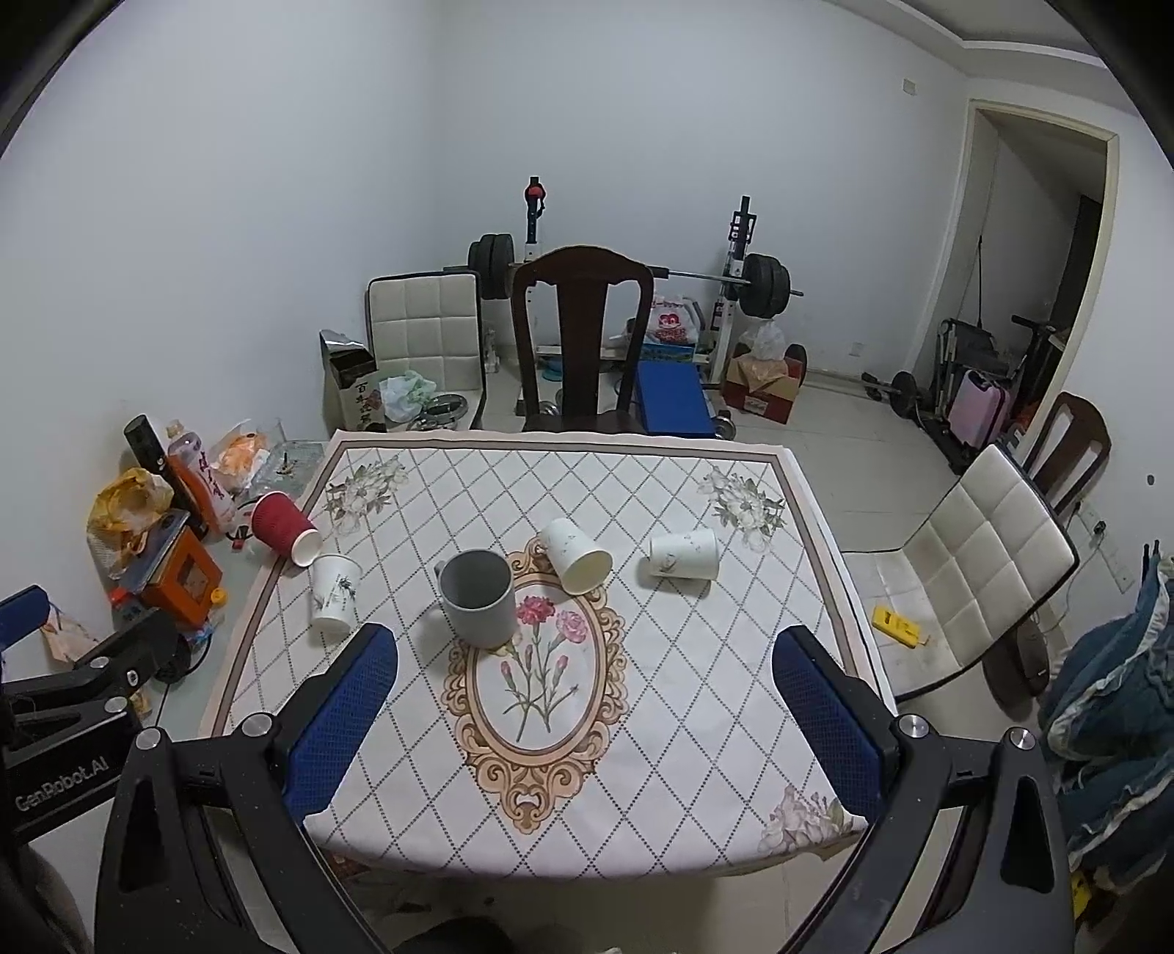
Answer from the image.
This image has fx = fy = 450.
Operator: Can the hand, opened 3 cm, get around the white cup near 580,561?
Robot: Nope
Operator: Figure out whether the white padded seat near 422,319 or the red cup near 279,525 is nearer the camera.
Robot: That's the red cup.
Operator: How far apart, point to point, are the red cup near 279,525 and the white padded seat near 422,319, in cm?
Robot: ~106.0 cm
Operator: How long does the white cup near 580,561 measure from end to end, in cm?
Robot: around 10.4 cm
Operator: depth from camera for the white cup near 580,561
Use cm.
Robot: Roughly 55.8 cm.
